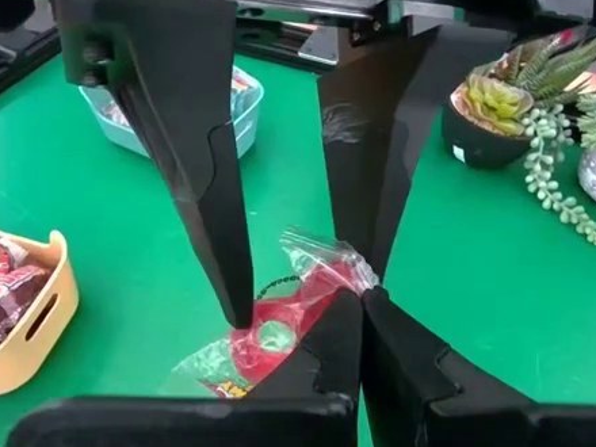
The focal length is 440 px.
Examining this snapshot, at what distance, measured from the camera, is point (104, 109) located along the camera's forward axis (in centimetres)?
41.8

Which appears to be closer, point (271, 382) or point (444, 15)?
point (271, 382)

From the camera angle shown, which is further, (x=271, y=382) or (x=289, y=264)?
(x=289, y=264)

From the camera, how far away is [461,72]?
116 mm

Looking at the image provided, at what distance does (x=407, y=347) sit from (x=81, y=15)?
0.079 metres

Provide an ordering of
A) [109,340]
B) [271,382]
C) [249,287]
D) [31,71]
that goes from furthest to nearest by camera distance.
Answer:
[31,71] → [109,340] → [249,287] → [271,382]

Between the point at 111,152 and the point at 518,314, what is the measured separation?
1.275 ft

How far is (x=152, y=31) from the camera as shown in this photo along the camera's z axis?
81 millimetres

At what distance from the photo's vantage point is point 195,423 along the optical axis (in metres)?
0.035

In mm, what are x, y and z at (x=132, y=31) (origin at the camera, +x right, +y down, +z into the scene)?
(-30, -35, 80)

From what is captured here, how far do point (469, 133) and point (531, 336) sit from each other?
0.191 m

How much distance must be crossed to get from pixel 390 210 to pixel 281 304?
40mm

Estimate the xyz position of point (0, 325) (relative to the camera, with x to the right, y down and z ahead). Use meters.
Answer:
(-0.164, 0.056, 0.241)

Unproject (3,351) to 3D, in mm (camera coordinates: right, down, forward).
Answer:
(-160, 70, 237)

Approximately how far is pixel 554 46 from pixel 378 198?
383 millimetres

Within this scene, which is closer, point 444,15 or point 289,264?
point 444,15

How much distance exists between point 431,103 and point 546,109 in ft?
1.135

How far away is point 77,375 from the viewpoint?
11.24 inches

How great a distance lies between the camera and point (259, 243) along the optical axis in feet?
1.202

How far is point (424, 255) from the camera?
1.209 ft

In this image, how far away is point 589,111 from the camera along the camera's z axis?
1.292 ft

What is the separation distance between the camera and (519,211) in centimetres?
40.9

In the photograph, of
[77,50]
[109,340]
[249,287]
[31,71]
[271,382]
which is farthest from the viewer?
[31,71]
